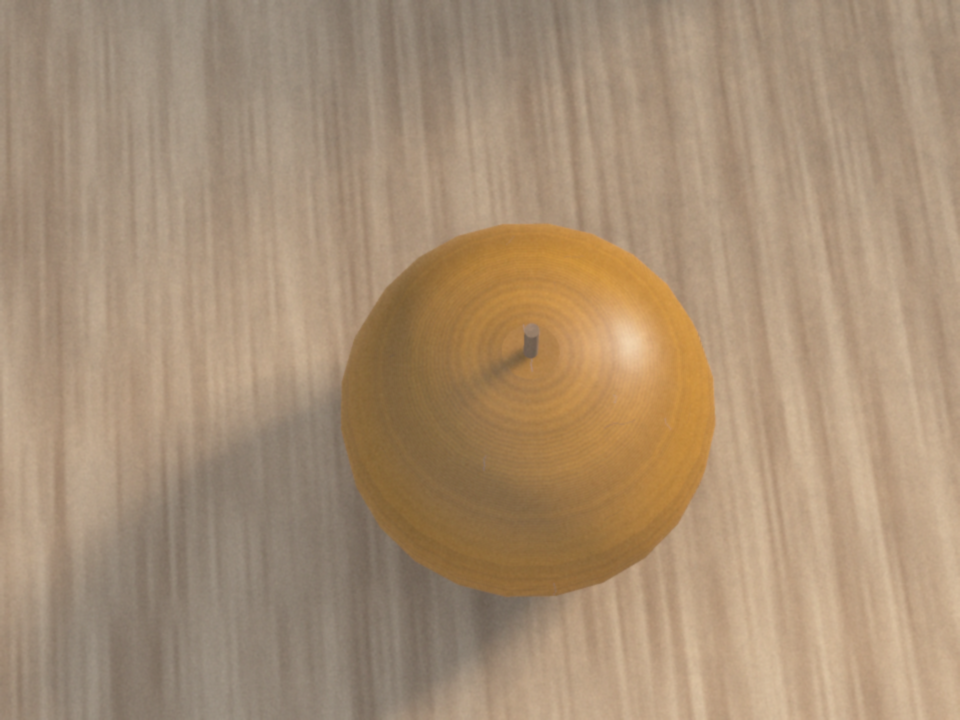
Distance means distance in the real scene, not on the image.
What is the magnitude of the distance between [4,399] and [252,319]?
0.173 ft

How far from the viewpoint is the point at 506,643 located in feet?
1.263

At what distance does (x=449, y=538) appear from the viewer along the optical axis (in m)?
0.345

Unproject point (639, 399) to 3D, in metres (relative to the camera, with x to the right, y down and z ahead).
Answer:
(0.027, 0.007, 0.340)

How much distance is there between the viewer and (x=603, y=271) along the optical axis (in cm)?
34.9

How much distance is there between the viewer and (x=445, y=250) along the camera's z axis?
1.171 ft

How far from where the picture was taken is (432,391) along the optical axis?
33.9 centimetres

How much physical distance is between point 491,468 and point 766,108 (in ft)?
0.420

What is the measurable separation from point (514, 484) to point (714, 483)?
0.073m

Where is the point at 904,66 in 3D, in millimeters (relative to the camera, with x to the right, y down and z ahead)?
(91, -63, 427)

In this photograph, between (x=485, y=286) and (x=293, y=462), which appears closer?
(x=485, y=286)

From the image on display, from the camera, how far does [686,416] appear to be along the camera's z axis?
0.347 m

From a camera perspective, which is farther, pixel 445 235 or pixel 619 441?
pixel 445 235

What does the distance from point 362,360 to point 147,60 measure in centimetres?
11.2

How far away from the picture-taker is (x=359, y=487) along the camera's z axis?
36.1cm

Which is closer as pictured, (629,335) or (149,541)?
(629,335)

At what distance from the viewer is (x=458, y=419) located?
337 mm

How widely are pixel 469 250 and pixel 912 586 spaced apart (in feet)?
0.372

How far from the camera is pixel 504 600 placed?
388mm

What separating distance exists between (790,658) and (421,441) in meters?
0.094

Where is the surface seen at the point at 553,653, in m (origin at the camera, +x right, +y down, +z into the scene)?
(0.014, 0.057, 0.384)
